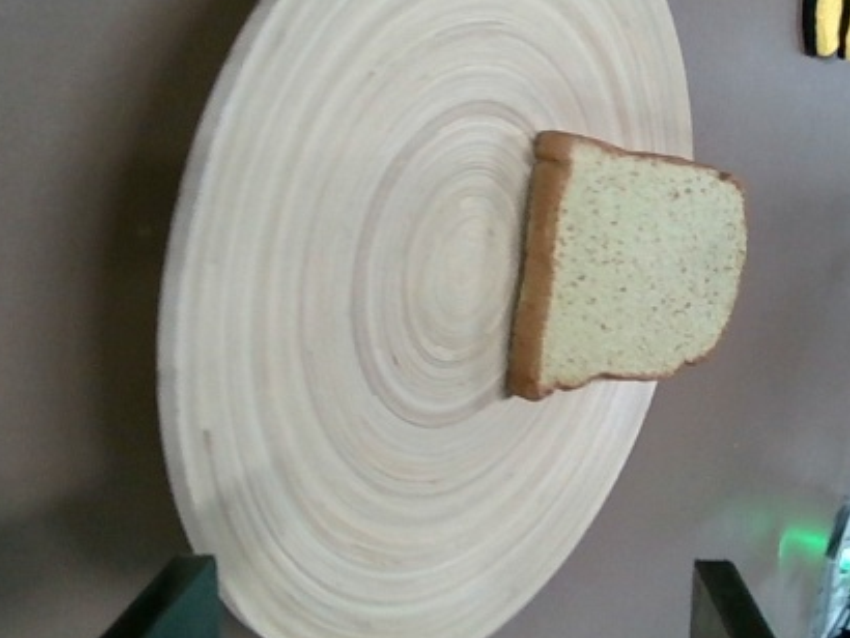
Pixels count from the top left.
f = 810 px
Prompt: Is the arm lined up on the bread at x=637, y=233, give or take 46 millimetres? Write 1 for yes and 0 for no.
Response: 0

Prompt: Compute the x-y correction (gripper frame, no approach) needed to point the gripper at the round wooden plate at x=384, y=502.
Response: 35 millimetres to the left, 34 millimetres down.

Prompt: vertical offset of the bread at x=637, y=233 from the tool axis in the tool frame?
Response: 62 millimetres up.

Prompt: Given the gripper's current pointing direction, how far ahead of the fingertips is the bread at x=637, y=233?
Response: 213 millimetres.

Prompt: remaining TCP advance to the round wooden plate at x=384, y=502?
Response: 129 millimetres.

